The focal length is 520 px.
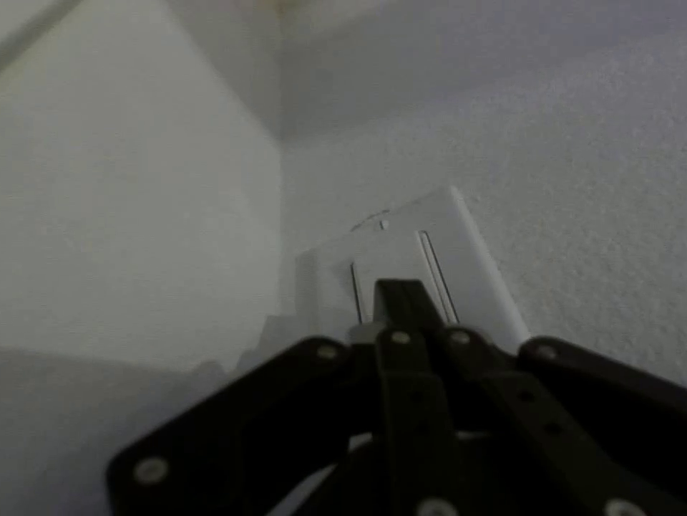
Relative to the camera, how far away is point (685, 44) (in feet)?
0.757

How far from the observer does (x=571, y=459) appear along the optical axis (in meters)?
0.083

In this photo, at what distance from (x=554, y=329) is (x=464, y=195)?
0.262 ft

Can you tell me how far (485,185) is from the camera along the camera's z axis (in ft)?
0.780

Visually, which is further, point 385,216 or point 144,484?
point 385,216

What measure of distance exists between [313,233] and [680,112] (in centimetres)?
16.7

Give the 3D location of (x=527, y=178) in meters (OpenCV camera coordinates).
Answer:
(0.077, -0.034, 0.228)

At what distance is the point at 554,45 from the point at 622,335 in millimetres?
171

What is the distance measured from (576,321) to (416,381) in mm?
98

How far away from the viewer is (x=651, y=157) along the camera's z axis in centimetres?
20.4

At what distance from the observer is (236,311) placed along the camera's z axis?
24.0cm

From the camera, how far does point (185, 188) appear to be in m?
0.237

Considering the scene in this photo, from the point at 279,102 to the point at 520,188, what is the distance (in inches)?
10.01

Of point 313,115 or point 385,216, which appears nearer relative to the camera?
point 385,216

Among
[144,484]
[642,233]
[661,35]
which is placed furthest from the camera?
[661,35]

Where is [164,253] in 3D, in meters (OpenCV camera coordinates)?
(-0.072, -0.002, 0.206)

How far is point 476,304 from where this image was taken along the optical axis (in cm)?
18.6

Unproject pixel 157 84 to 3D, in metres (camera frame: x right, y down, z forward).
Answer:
(-0.090, -0.083, 0.247)

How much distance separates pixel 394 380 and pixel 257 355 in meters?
0.149

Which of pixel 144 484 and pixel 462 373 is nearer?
pixel 144 484

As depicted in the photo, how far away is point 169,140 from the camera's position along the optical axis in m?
0.239

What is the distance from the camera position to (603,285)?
0.183 m

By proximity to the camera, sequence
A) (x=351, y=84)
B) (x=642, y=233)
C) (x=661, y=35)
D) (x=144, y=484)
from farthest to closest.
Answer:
(x=351, y=84) > (x=661, y=35) > (x=642, y=233) > (x=144, y=484)
